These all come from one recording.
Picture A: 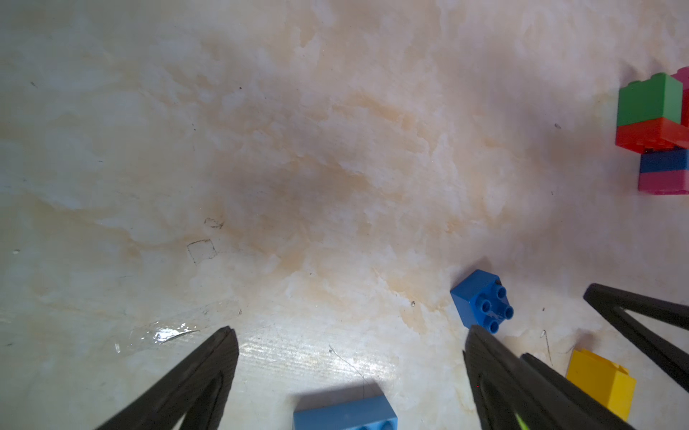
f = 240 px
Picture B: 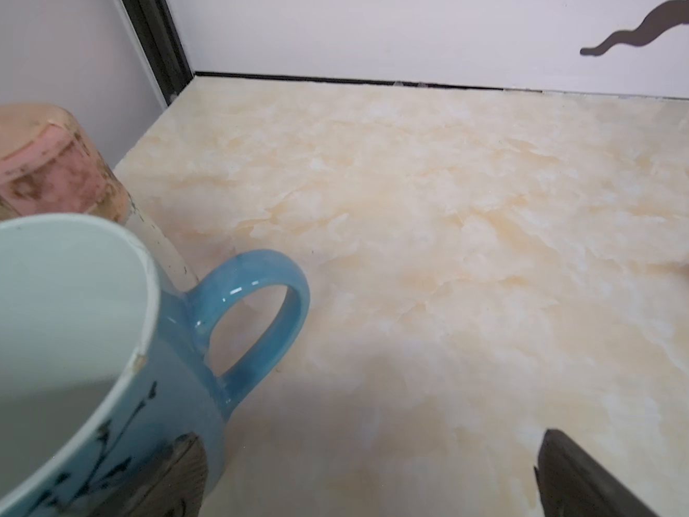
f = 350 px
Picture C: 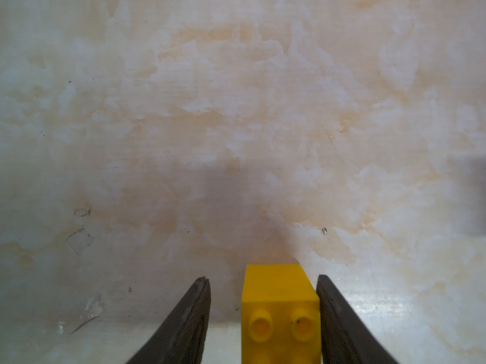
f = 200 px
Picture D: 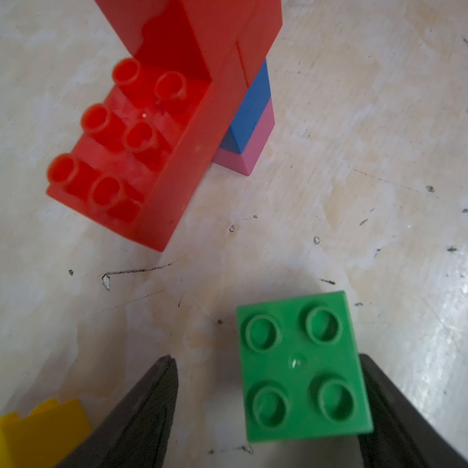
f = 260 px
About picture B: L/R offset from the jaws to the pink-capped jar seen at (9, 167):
4.2 inches left.
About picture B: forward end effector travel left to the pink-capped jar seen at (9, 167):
1.6 inches.
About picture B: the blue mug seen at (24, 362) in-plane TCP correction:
4.4 inches left, 0.3 inches up.
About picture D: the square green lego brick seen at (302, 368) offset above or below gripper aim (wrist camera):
1.0 inches up.
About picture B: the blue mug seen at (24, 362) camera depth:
4.5 inches.
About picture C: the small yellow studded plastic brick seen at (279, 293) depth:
3.2 inches.
